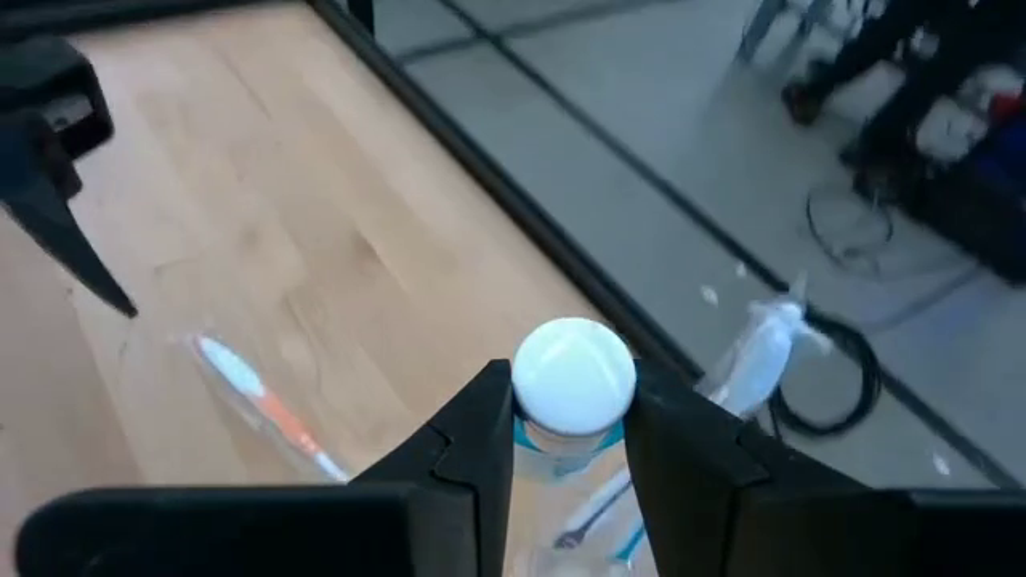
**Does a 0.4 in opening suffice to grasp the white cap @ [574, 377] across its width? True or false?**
False

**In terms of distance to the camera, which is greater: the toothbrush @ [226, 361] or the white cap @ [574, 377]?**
The toothbrush is more distant.

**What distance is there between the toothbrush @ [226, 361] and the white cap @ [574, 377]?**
Looks like 308 mm.

